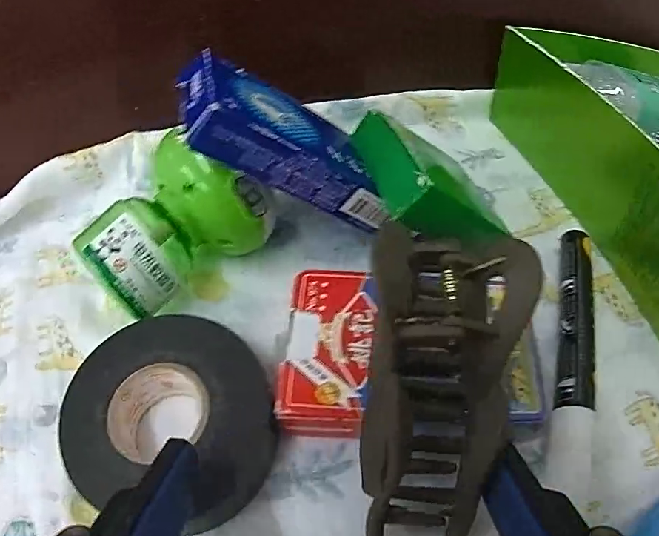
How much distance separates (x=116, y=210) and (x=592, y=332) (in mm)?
184

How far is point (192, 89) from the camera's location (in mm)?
145

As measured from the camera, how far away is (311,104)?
0.244 m

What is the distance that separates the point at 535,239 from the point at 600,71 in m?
0.139

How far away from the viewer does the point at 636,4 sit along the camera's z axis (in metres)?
0.236

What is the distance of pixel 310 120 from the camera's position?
17.8cm

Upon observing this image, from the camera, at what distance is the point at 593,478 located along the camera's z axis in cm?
12.5

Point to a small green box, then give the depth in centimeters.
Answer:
(417, 177), 15.3 centimeters

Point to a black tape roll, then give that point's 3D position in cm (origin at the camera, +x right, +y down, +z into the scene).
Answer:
(165, 407), at (-5.9, 4.9, 14.9)

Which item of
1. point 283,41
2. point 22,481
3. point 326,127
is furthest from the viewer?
point 283,41

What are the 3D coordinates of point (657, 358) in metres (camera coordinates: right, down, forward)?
(0.143, 0.035, 0.157)

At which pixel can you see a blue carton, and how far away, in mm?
[269,140], 138 mm

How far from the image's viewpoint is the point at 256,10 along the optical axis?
20.1 centimetres

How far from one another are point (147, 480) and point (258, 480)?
0.046 meters

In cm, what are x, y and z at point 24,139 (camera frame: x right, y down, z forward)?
(-16.6, -7.6, 20.1)

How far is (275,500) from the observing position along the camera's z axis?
0.415 feet

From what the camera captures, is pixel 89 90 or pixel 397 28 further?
pixel 397 28

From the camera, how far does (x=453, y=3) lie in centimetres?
22.2

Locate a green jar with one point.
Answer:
(195, 222)

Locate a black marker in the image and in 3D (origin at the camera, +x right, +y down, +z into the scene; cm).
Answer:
[576,325], at (9.4, 2.0, 15.3)

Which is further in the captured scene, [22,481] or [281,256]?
[281,256]

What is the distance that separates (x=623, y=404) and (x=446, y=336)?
108 mm

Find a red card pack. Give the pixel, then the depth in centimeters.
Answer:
[328, 362], 14.2 centimeters
